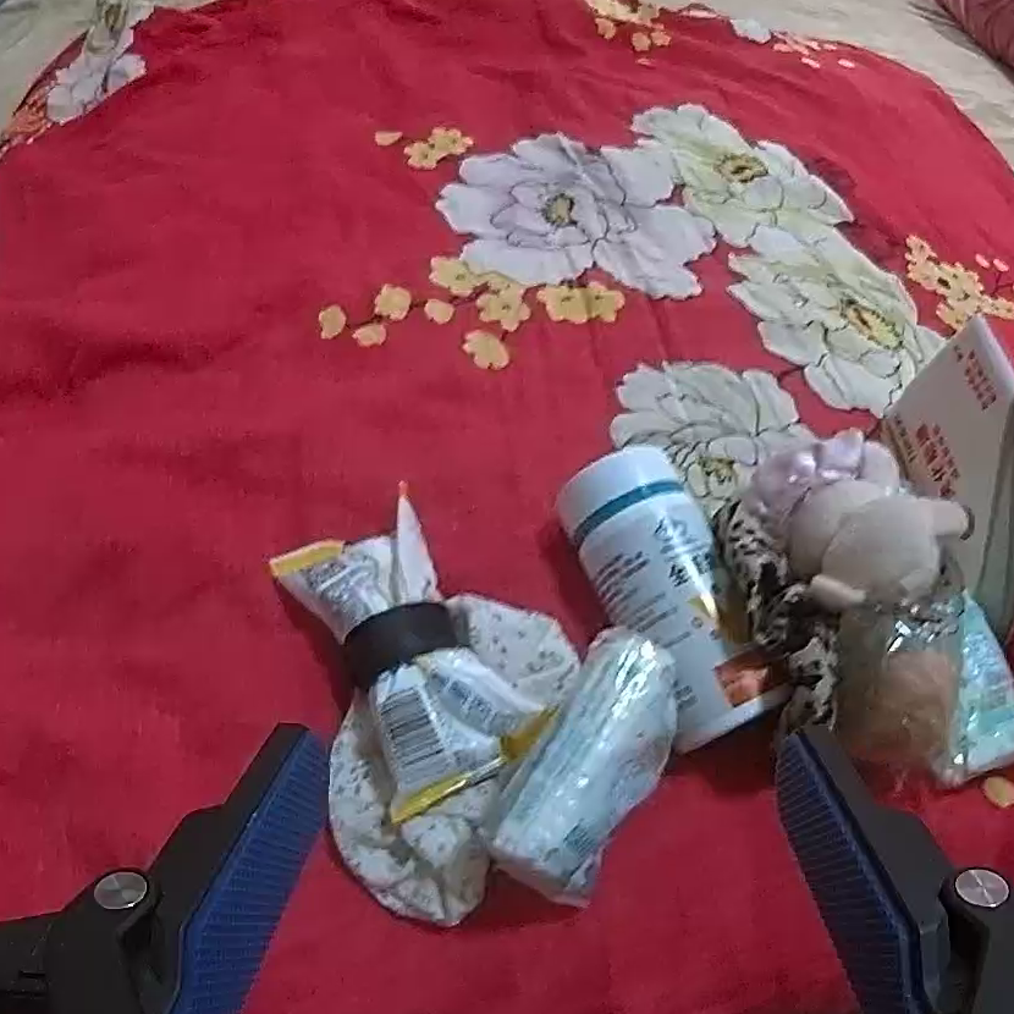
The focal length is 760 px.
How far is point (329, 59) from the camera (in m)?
0.462
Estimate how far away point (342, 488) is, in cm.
28.9
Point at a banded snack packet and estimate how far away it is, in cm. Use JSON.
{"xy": [391, 641], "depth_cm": 23.7}
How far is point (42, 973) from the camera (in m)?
0.059
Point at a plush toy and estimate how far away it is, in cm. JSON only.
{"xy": [868, 544], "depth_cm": 23.7}
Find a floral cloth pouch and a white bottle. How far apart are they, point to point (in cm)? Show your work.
Floral cloth pouch: at (426, 869), depth ≈ 21.3 cm
White bottle: at (654, 593), depth ≈ 25.9 cm
Gap in the image plane ≈ 11.0 cm
Depth gap = 25.9 − 21.3 = 4.6 cm
Distance = √(gap in the image plane² + depth gap²) = √(11.0² + 4.6²) = 11.9 cm
